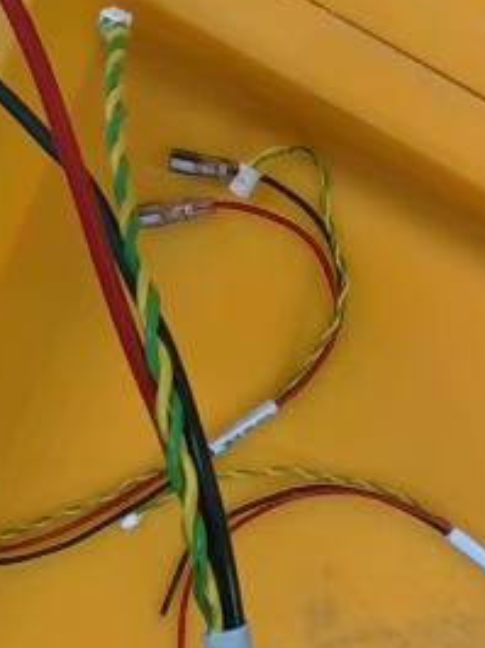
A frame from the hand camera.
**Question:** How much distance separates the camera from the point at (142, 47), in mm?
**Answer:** 259 mm.

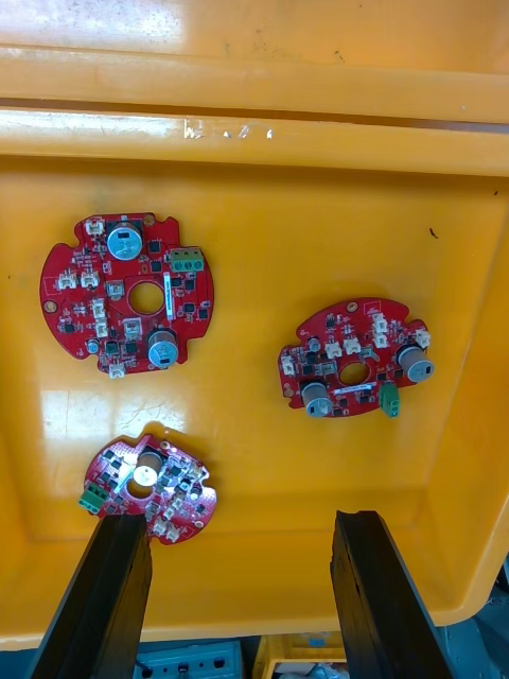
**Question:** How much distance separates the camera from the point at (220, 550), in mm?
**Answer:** 314 mm.

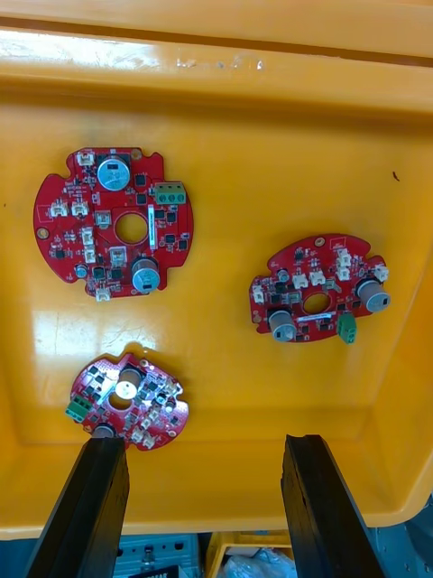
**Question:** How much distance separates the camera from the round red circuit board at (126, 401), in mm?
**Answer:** 276 mm.

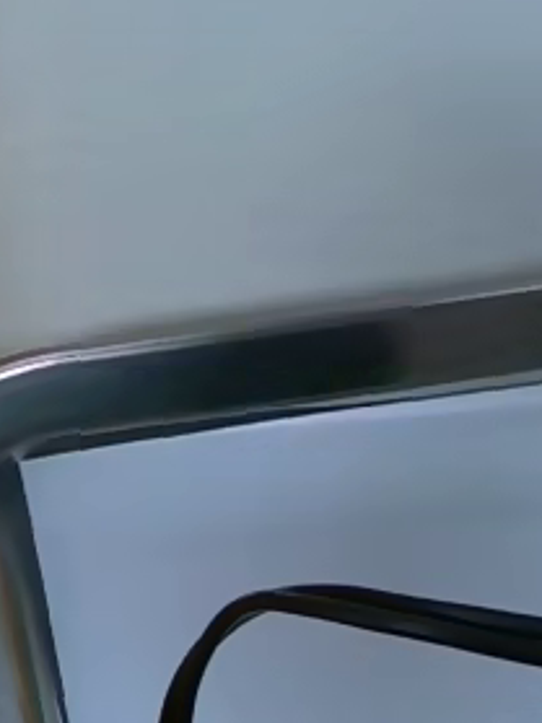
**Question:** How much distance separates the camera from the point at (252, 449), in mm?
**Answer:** 168 mm.

